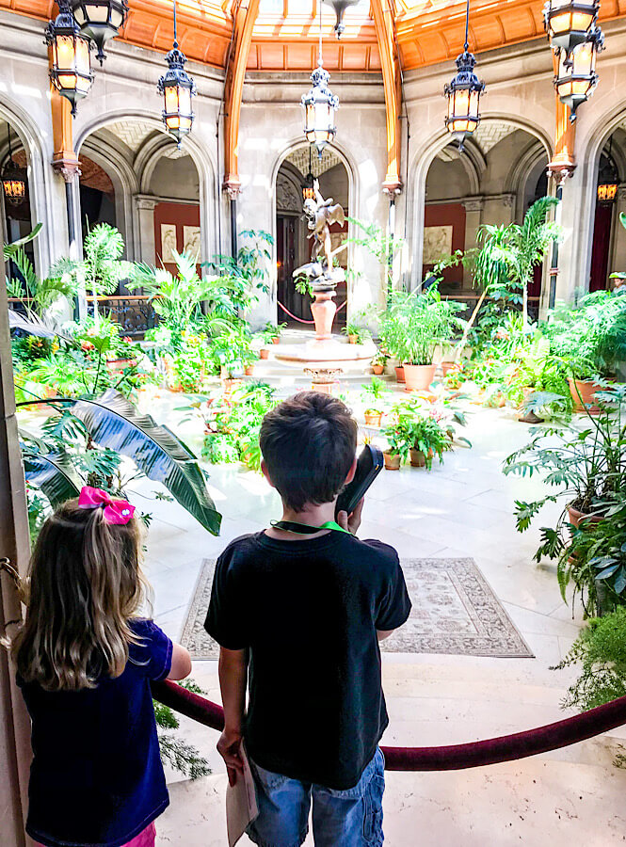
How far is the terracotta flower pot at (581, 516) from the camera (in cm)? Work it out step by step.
Edge pixels: (568, 508), (602, 519)
Physical size ≈ 23.5 cm
Size in pixels = √((602 − 568)² + (519 − 508)²) = 36 px
Focal length ≈ 700 px
Depth = focal length × physical size ÷ size in pixels = 700 × 23.5 ÷ 36 = 456.9 cm
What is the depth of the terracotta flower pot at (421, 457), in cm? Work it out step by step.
Edge pixels: (409, 458), (432, 458)
Physical size ≈ 23.3 cm
Size in pixels = 432 − 409 = 23 px
Depth = focal length × physical size ÷ size in pixels = 700 × 23.3 ÷ 23 = 709.1 cm
